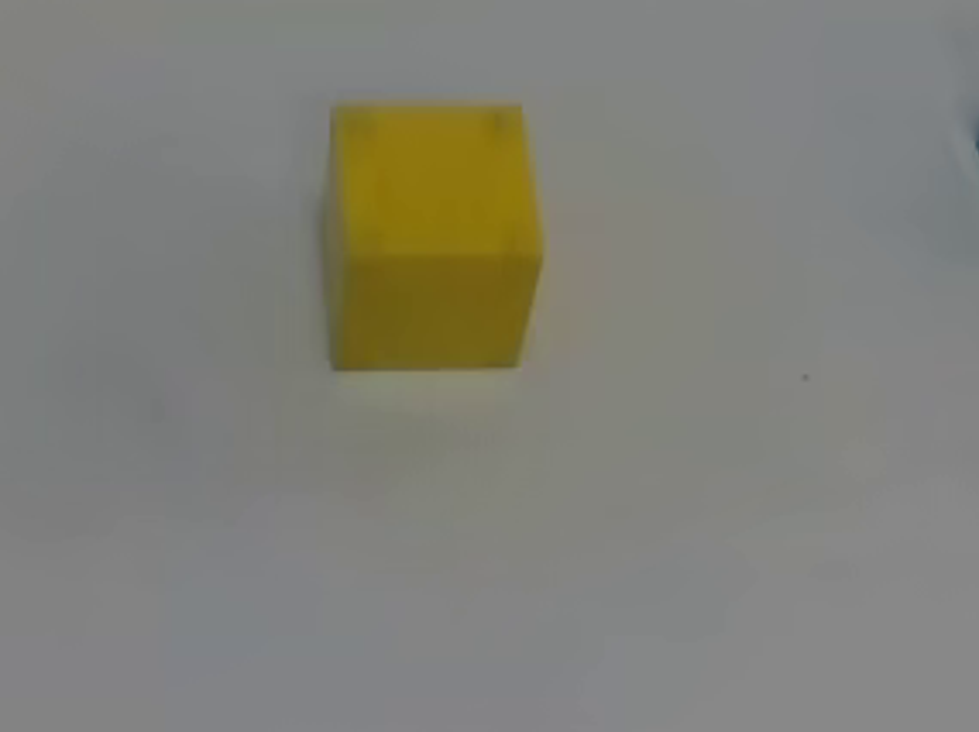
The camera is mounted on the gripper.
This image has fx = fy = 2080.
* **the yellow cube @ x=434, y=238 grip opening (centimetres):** 4
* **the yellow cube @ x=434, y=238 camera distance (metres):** 0.41
